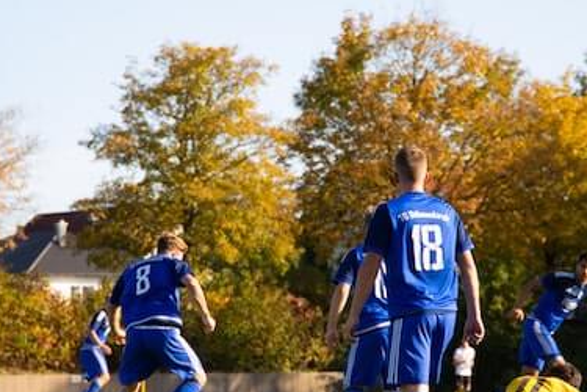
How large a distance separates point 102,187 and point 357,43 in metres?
9.84

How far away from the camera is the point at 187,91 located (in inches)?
1722

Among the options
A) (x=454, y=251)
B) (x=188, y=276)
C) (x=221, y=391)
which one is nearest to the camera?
(x=454, y=251)

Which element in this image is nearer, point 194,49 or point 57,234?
point 194,49

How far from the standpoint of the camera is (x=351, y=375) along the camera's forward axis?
12.1 metres

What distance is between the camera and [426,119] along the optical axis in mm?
44169

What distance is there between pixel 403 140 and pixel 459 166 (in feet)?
6.89

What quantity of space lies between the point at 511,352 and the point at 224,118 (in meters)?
11.9

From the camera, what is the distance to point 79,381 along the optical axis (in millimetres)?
36806

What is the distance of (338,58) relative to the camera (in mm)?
45873

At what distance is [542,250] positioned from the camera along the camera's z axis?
46.0 meters

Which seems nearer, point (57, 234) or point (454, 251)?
point (454, 251)

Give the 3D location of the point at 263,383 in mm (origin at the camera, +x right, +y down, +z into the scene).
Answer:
(-856, 5386, 39593)

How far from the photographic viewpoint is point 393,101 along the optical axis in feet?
143

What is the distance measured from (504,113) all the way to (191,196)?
1043cm

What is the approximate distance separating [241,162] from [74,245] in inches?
242

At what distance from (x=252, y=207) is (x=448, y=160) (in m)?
6.41

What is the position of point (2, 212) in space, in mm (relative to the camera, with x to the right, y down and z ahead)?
(-8893, 502, 42046)

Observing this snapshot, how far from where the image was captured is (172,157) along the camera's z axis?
4337 centimetres

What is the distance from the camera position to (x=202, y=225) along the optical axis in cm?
4311

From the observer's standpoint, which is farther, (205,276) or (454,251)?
(205,276)

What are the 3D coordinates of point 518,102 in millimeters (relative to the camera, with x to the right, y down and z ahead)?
(7351, -3038, 44810)

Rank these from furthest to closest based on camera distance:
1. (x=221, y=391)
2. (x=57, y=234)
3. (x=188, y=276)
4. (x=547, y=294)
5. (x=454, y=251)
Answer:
(x=57, y=234) > (x=221, y=391) > (x=547, y=294) > (x=188, y=276) > (x=454, y=251)
